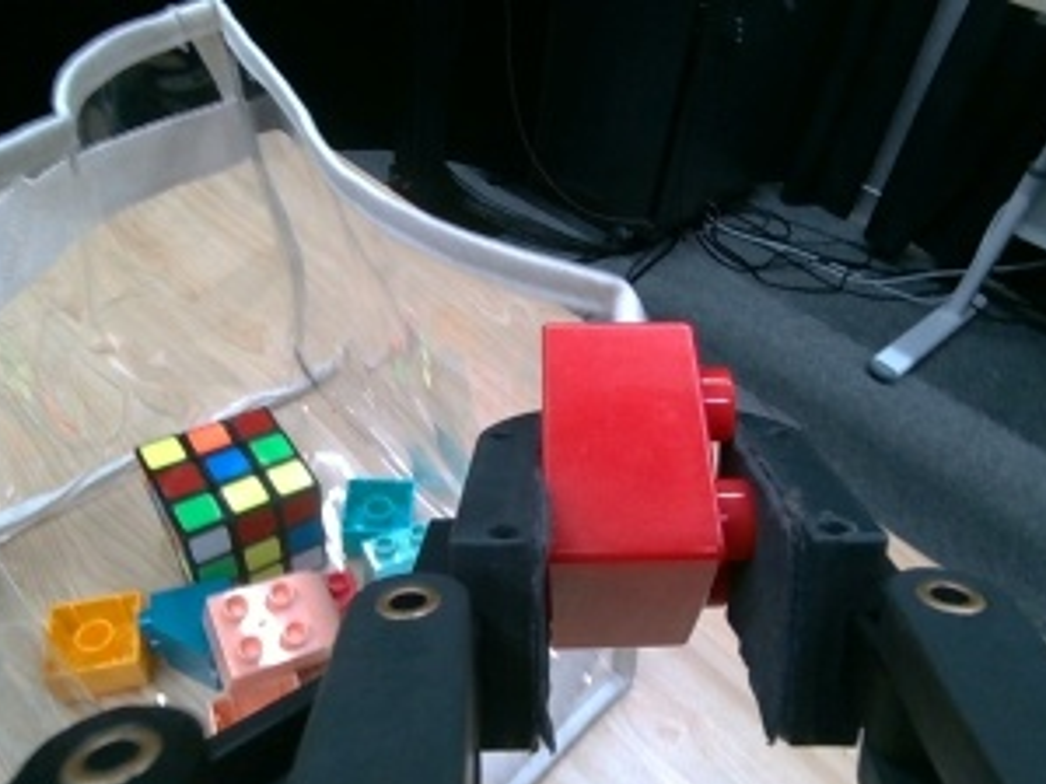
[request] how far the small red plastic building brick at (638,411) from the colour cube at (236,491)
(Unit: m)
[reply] Approx. 0.253 m.
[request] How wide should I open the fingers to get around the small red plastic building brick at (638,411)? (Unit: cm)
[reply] Approx. 2.3 cm.
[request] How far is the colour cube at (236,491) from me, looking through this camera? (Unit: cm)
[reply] Approx. 30.2 cm.
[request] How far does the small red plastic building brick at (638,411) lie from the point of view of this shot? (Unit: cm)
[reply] Approx. 9.4 cm.
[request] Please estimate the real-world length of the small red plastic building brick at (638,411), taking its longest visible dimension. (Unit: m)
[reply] Approx. 0.042 m.
